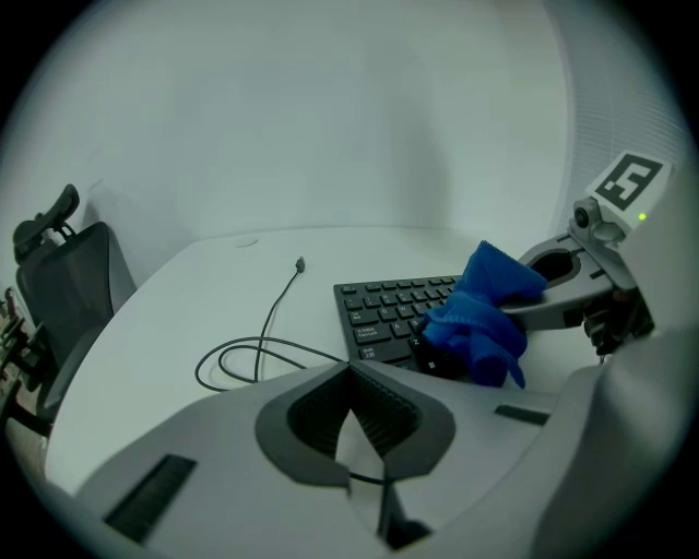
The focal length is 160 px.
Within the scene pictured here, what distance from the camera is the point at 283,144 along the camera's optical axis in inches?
13.26

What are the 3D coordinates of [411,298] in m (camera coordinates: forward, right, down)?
(0.181, 0.069, 0.022)

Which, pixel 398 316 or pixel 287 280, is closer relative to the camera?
pixel 398 316

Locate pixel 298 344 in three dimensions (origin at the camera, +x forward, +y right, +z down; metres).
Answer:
(0.157, -0.052, 0.066)

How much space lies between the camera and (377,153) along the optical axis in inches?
15.54

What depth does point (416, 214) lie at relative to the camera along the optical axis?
1.669 feet

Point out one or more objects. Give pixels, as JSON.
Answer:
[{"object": "coiled cable", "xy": [246, 355]}]

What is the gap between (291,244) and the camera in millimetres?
370

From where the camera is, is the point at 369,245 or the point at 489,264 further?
the point at 369,245

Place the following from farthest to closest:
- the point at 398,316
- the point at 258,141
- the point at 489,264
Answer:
the point at 258,141, the point at 398,316, the point at 489,264

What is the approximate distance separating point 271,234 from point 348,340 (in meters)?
0.400

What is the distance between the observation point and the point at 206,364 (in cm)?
12.2

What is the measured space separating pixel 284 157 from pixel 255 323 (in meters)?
0.417

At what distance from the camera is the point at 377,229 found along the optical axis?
47.4 cm

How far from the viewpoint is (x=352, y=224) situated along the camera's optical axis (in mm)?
485

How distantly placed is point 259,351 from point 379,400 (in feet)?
0.413

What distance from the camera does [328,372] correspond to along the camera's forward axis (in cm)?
8.6

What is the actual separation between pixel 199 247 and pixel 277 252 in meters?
0.270
